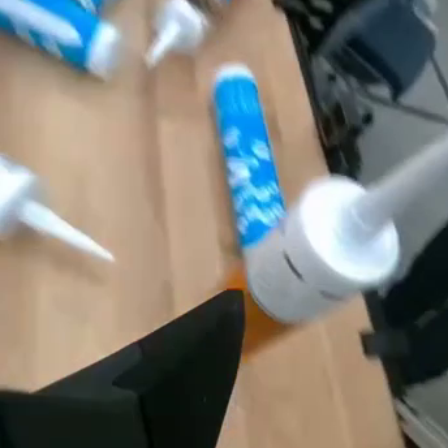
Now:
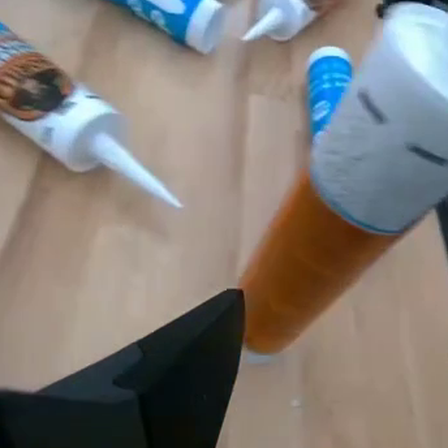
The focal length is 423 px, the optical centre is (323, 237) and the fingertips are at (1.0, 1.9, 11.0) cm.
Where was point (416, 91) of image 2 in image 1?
[322, 270]
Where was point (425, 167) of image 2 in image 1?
[330, 302]
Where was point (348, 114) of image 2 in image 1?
[275, 261]
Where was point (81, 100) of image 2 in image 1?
[2, 176]
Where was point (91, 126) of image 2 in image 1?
[16, 198]
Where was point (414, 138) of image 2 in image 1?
[322, 291]
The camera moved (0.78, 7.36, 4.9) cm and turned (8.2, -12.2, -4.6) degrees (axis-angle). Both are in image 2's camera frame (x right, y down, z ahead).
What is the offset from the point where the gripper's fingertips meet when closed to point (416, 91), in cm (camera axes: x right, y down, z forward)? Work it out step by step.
Same point in image 1: (322, 270)
Lens distortion: small
Without the rotation = (322, 270) rotated by (-8.2, 12.2, 4.6) degrees = (409, 337)
Parallax in y = 337 - 91 = 246 px
Pixels from centre = 337 - 237 = 100 px
Depth = (focal length · move down - pixels from centre · move ahead) / parallax = (423 · 7.36 - 100 · 4.9) / 246 = (3113.28 - 490) / 246 = 2623.28 / 246 = 10.7 cm
Right of the camera = (x - centre x) · depth / focal length = (416 - 323) · 10.7 / 423 = 2.4 cm
Down from the camera = (y - centre y) · depth / focal length = (91 - 237) · 10.7 / 423 = -3.7 cm
From the fingertips = (right, down, depth) - fingertips = (2.4, -3.7, 10.7) - (1.0, 1.9, 11.0) = (1.4, -5.6, -0.3) cm
Is that point where the fingertips would close? no
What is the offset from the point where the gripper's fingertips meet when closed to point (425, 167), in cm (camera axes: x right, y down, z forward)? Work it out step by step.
Same point in image 1: (330, 302)
Lens distortion: small
Without the rotation = (330, 302) rotated by (-8.2, 12.2, 4.6) degrees = (415, 373)
Parallax in y = 373 - 167 = 206 px
Pixels from centre = 373 - 237 = 136 px
Depth = (focal length · move down - pixels from centre · move ahead) / parallax = (423 · 7.36 - 136 · 4.9) / 206 = (3113.28 - 666.4) / 206 = 2446.88 / 206 = 11.9 cm
Right of the camera = (x - centre x) · depth / focal length = (425 - 323) · 11.9 / 423 = 2.9 cm
Down from the camera = (y - centre y) · depth / focal length = (167 - 237) · 11.9 / 423 = -2.0 cm
From the fingertips = (right, down, depth) - fingertips = (2.9, -2.0, 11.9) - (1.0, 1.9, 11.0) = (1.9, -3.9, 0.9) cm
Is that point where the fingertips would close? no
